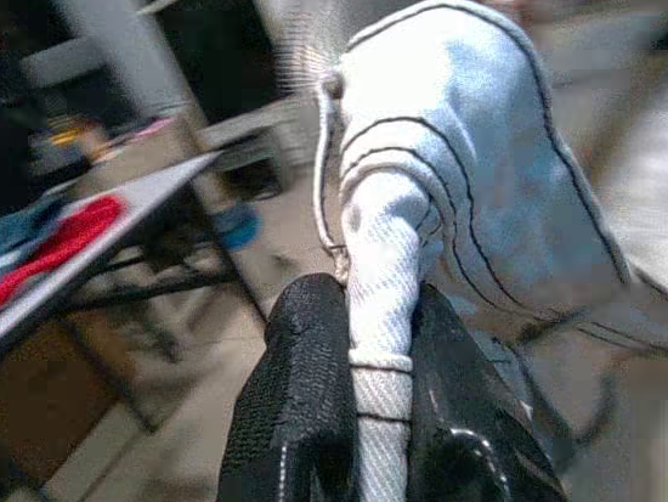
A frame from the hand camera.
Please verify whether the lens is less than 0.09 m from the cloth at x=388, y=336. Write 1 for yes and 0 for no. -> 1
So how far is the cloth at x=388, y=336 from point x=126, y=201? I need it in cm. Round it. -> Approx. 87 cm.
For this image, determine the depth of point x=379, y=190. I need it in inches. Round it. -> Approx. 3 in.
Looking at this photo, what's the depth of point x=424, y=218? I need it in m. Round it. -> Approx. 0.08 m.
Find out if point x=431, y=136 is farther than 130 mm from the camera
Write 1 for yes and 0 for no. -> 0
